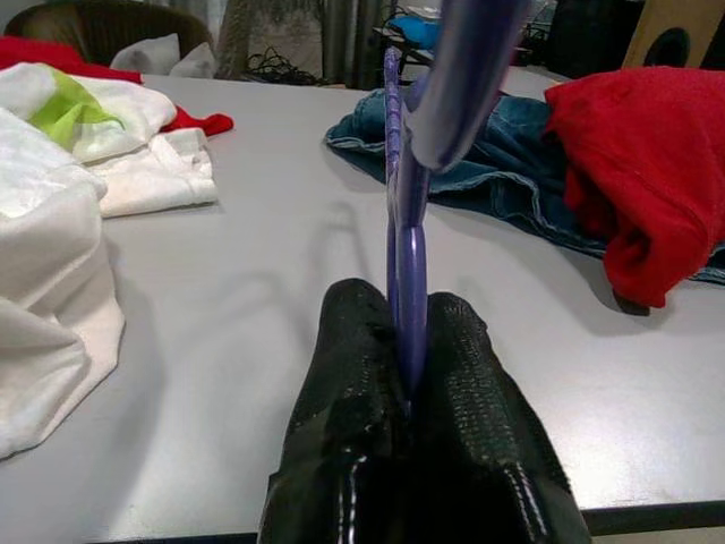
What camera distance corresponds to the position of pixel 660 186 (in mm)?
266

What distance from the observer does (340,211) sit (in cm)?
33.3

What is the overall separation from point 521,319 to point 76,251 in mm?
206

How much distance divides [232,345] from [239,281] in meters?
0.050

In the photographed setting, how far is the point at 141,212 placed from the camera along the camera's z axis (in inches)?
11.68

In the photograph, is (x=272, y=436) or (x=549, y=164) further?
(x=549, y=164)

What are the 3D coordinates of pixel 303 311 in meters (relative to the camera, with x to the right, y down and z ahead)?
(-0.029, 0.019, 0.227)

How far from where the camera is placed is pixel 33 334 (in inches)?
6.27

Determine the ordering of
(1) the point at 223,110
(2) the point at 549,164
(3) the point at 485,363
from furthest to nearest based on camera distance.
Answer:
(1) the point at 223,110, (2) the point at 549,164, (3) the point at 485,363

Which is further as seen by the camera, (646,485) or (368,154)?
(368,154)

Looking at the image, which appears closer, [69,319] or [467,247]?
[69,319]

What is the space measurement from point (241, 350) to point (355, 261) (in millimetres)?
97

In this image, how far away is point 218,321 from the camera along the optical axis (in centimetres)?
21.3

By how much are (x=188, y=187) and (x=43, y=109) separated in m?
0.119

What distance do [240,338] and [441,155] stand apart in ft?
0.526

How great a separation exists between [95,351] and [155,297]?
44 millimetres

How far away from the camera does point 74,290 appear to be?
0.185m

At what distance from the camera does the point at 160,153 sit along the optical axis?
0.361 meters

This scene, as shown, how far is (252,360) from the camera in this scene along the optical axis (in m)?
0.194

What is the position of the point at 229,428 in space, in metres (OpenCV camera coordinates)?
(-0.047, 0.056, 0.164)

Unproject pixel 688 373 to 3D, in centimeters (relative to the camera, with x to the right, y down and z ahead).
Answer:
(15.5, 4.8, 21.8)

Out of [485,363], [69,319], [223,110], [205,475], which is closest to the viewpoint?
[485,363]

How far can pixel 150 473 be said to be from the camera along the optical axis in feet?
0.482
